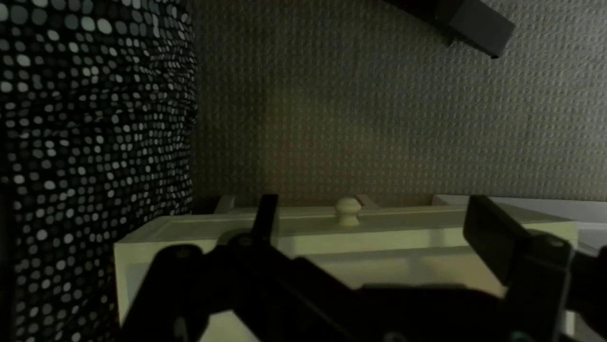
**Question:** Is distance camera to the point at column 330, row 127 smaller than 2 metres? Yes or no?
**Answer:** Yes.

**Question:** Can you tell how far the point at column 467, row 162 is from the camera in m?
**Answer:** 0.826 metres.

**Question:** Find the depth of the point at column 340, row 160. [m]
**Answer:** 0.804 metres.

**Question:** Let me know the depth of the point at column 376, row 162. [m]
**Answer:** 0.812 metres.

